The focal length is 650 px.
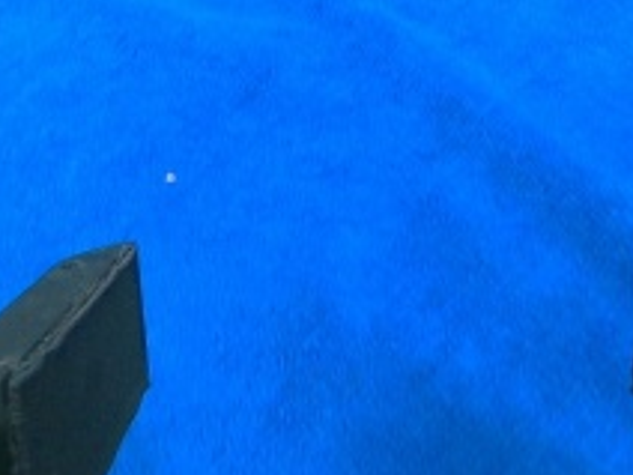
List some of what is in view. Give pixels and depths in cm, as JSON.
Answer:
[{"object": "cloth", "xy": [377, 70], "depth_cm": 19.3}]

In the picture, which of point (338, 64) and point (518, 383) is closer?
point (518, 383)

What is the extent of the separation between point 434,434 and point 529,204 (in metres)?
0.066

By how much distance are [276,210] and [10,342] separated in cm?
10.4

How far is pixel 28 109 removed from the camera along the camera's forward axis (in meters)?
0.194

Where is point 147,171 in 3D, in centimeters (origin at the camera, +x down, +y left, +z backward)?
(-1.8, 4.6, -17.8)

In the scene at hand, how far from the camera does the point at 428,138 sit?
17.9 cm

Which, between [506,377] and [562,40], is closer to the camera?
[506,377]

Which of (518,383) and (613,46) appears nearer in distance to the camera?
(518,383)

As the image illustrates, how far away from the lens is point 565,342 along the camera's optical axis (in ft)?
0.481

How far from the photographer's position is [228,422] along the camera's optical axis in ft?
0.463

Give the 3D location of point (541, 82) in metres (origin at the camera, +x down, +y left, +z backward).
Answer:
(-0.046, -0.066, -0.188)

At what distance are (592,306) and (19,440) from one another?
5.06 inches

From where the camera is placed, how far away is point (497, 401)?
14.0 centimetres

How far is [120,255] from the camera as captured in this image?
0.301ft

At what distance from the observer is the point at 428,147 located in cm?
17.8

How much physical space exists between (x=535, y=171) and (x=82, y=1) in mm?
157

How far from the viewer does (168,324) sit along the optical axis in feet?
0.505
